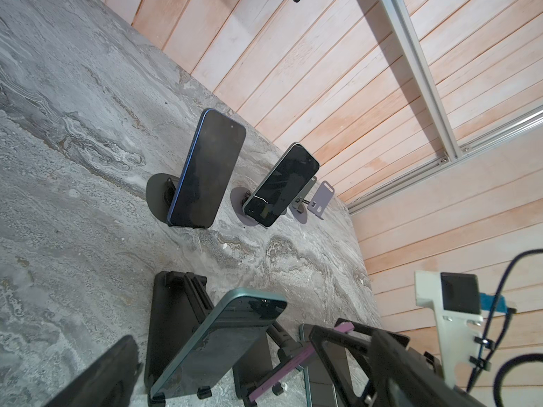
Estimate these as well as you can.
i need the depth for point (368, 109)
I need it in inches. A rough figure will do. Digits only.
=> 26
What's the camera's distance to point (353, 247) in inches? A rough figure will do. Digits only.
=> 32
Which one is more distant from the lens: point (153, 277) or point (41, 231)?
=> point (153, 277)
